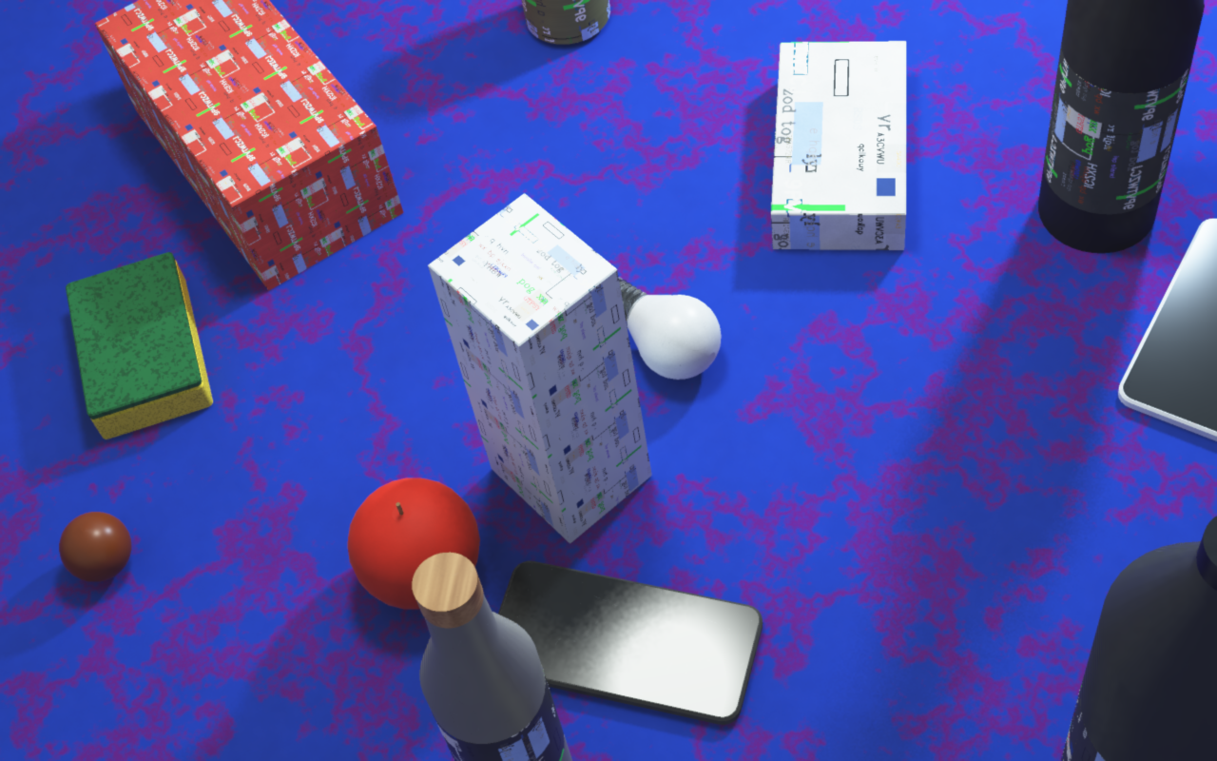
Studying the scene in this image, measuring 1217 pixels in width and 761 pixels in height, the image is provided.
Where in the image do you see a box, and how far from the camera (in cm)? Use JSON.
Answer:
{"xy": [255, 127], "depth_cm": 116.4}

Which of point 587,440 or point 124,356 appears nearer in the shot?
point 587,440

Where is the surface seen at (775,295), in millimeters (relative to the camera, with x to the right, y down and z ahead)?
(109, -56, 1154)

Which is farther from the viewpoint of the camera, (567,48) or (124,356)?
(567,48)

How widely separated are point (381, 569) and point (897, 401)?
337 millimetres

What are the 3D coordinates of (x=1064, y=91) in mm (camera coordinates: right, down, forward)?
(274, -173, 1057)

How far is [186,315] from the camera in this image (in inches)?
45.70

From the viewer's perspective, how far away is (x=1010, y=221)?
1.17 metres

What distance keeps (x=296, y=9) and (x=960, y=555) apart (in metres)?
0.68

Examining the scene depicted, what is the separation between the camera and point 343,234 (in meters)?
1.21

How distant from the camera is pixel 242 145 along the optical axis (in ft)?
3.79

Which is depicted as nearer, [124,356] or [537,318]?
[537,318]

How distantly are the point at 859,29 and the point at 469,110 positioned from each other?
11.39 inches

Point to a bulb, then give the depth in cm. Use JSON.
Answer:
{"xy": [671, 331], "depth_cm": 108.5}

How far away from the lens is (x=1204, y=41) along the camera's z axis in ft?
4.06

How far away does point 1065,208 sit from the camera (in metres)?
1.13

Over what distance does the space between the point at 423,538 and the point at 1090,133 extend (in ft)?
1.53

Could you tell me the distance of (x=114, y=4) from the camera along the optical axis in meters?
1.38

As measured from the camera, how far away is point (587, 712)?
1003mm
